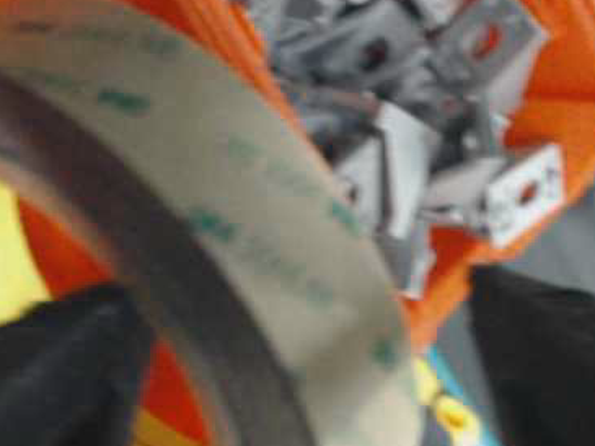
- From this vantage point, how far off is pixel (352, 21)? In centimeters, please.
- About 26.1 cm
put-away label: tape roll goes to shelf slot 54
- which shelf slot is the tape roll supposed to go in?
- slot 54
- distance from camera to the grey metal angle brackets near (392, 52)? In centimeters, please.
- About 26.7 cm
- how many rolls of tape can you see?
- just one
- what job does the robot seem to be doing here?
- picking or sorting parts from bins
- depth of pixel (126, 254)
In centimeters, please.
- About 15.0 cm
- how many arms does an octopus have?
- eight arms
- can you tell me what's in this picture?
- a blurry close-up of a roll of tape with a pale, green-printed surface, next to an orange bin full of grey metal brackets, with dark gripper fingers at the edges.
